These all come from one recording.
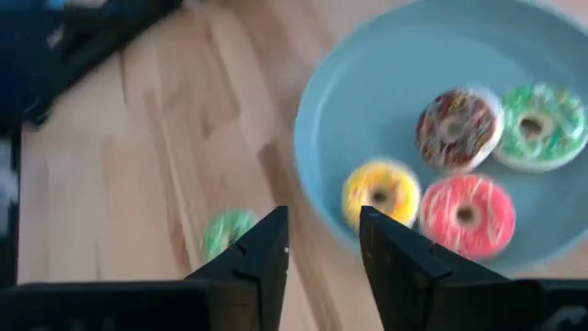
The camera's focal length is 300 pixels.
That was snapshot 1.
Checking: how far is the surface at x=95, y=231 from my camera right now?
11.9 in.
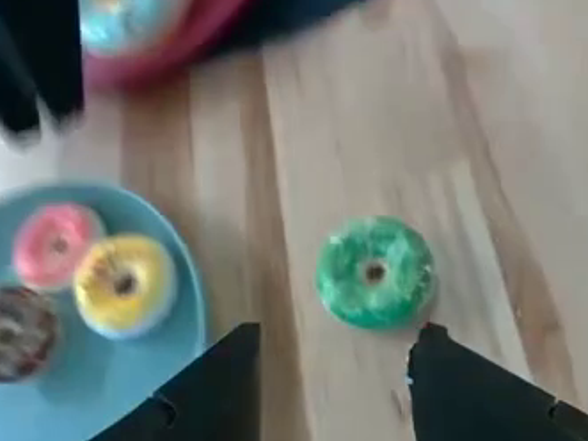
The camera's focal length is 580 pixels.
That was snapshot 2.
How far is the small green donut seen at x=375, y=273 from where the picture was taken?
9.3 in.
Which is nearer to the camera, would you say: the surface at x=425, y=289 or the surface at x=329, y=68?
The surface at x=425, y=289.
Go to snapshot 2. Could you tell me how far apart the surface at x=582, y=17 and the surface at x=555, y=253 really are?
4.8 in.
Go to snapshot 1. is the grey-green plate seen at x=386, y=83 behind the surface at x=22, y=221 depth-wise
No.
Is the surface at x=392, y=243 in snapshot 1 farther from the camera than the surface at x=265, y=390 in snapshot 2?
No.
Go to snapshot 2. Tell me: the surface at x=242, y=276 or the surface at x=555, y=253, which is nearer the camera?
The surface at x=555, y=253.
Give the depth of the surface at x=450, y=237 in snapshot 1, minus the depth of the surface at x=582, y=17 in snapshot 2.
-4.6 in.
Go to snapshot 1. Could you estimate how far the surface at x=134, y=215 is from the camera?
11.3 in.
